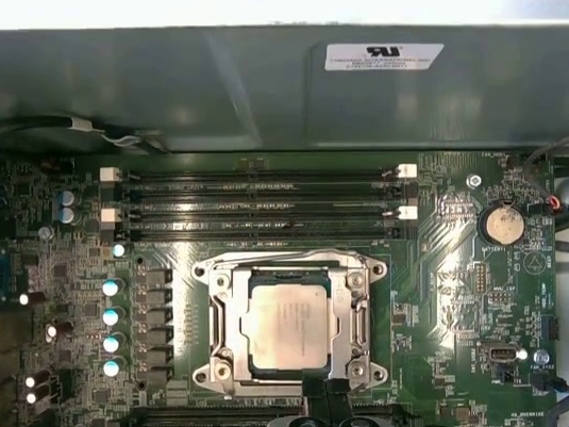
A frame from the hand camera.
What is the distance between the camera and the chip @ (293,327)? 21.3 centimeters
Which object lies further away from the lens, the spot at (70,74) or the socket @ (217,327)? the socket @ (217,327)
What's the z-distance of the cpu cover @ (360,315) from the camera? 21.4 centimeters
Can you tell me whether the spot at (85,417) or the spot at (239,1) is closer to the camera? the spot at (239,1)
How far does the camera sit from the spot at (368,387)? 21.6 centimeters
